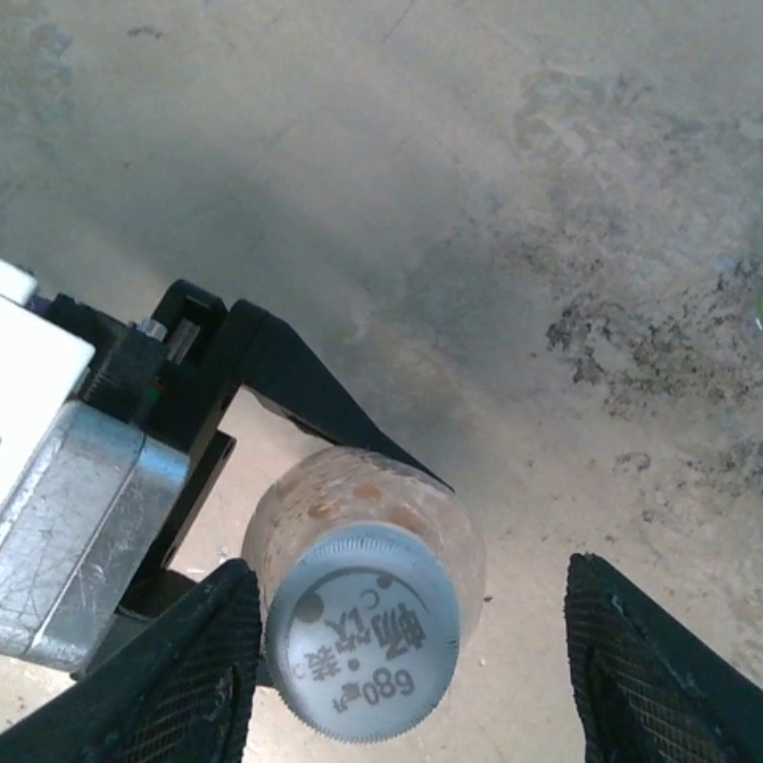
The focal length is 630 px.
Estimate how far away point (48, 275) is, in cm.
36.6
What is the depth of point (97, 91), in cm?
39.2
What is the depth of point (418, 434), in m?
0.362
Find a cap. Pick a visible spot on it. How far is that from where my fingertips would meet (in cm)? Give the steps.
Where the fingertips would meet: pixel (413, 590), depth ≈ 9.6 cm
Cap: pixel (363, 623), depth ≈ 9.6 cm
Forward = object depth - fingertip depth = 9.6 - 9.6 = 0.0 cm
Right of the fingertips ≈ -0.8 cm
Down from the fingertips ≈ 0.5 cm
Total distance = sqrt(forward^2 + right^2 + down^2) = sqrt(0.0^2 + (-0.8)^2 + 0.5^2) = 0.9 cm
